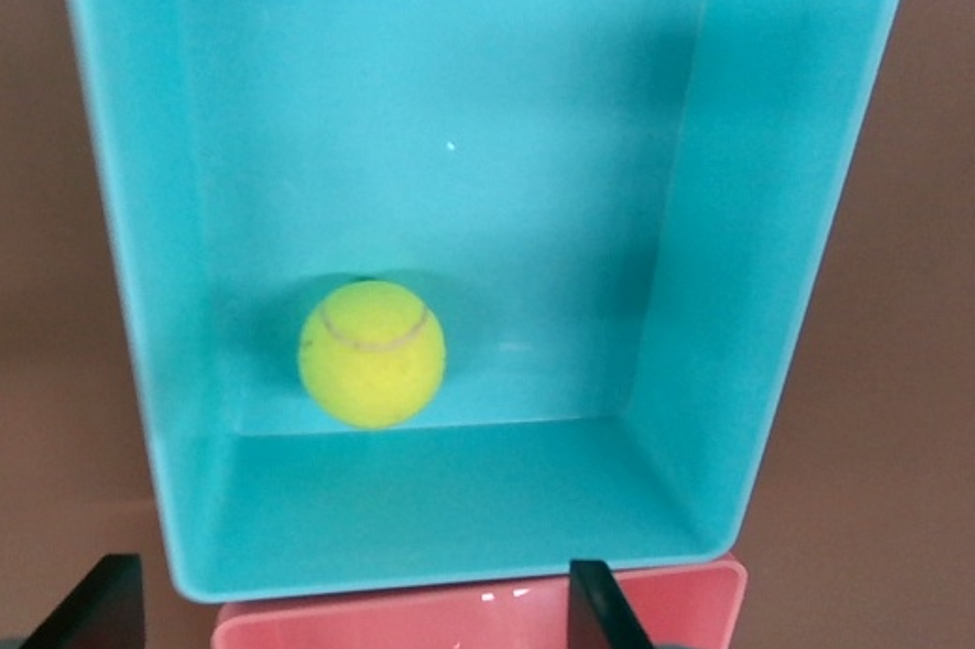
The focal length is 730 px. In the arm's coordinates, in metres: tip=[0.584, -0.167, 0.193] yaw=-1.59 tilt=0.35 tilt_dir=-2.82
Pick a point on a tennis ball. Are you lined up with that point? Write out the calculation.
Tennis ball: pixel (370, 355)
Going straight down, the gripper lands at: (334, 297)
Gap right in the image ≈ 0.012 m
Gap up in the image ≈ -0.018 m
Image right, in the arm's axes = (cos(yaw), sin(yaw)) = (cos(-1.59), sin(-1.59)) = (-0.019, -1.000)
Image up, in the arm's axes = (-sin(yaw), cos(yaw)) = (1.000, -0.019)
Move = gap right * image right + gap up * image up = 0.012 * (-0.019, -1.000) + (-0.018) * (1.000, -0.019) = (-0.018, -0.012) m
Goal = tip + move = (0.584, -0.167) + (-0.018, -0.012) = (0.566, -0.179) m
Distance to move = sqrt((-0.018)^2 + (-0.012)^2) = 0.022 m
Lined up (within 0.02 m)? 0.022 >= 0.02, so no
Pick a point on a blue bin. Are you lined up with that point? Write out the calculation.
Blue bin: pixel (799, 214)
Going straight down, the gripper lands at: (334, 297)
Gap right in the image ≈ 0.165 m
Gap up in the image ≈ 0.044 m
Image right, in the arm's axes = (cos(yaw), sin(yaw)) = (cos(-1.59), sin(-1.59)) = (-0.019, -1.000)
Image up, in the arm's axes = (-sin(yaw), cos(yaw)) = (1.000, -0.019)
Move = gap right * image right + gap up * image up = 0.165 * (-0.019, -1.000) + 0.044 * (1.000, -0.019) = (0.041, -0.166) m
Goal = tip + move = (0.584, -0.167) + (0.041, -0.166) = (0.625, -0.333) m
Distance to move = sqrt(0.041^2 + (-0.166)^2) = 0.171 m
Lined up (within 0.02 m)? 0.171 >= 0.02, so no
